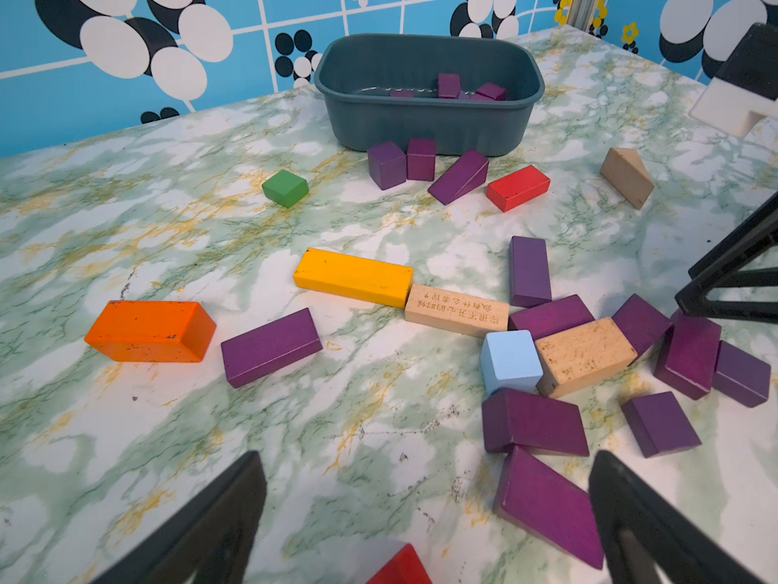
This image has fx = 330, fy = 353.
Suppose a half-photo thumbnail must include the light-blue cube located at x=511, y=366. Which half, right or left, should it show?
A) right
B) left
A
If a cursor that belongs on the tan block located at x=587, y=352 sat on the small purple cube located at x=743, y=375 instead, which way would it be off, right or left?
A) right
B) left
A
Would sliding the small purple cube located at x=743, y=375 a little leftward in the image bring it nearer to the tan block located at x=587, y=352?
A) no
B) yes
B
